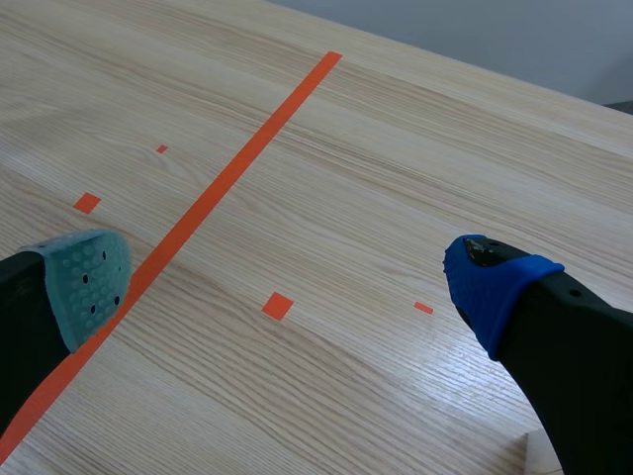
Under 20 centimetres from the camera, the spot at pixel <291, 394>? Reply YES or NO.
NO
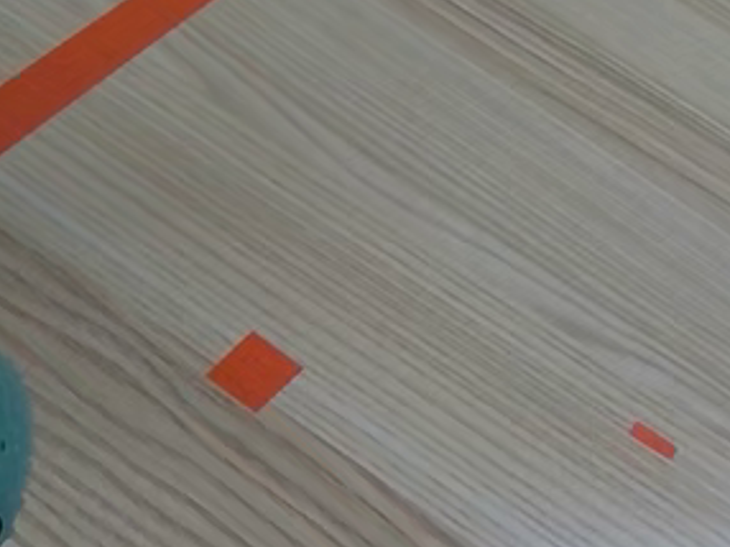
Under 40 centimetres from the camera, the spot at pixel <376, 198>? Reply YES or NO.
YES
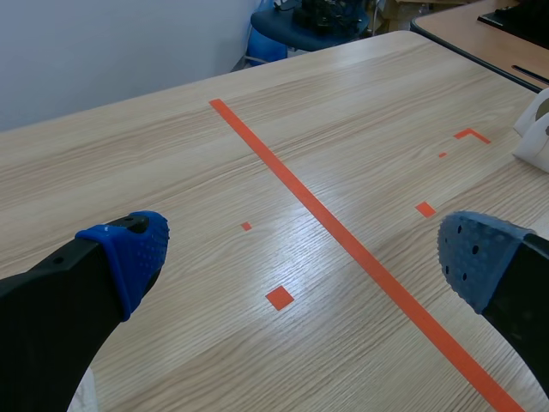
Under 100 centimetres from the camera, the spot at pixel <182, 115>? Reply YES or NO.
YES
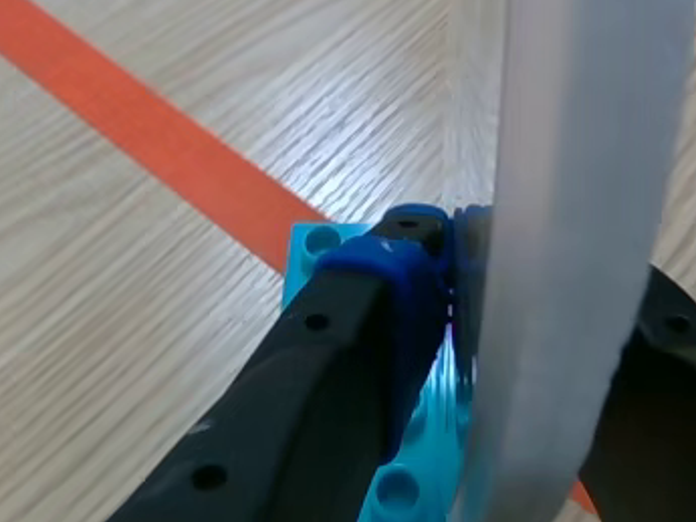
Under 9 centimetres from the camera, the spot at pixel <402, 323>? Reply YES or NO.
NO
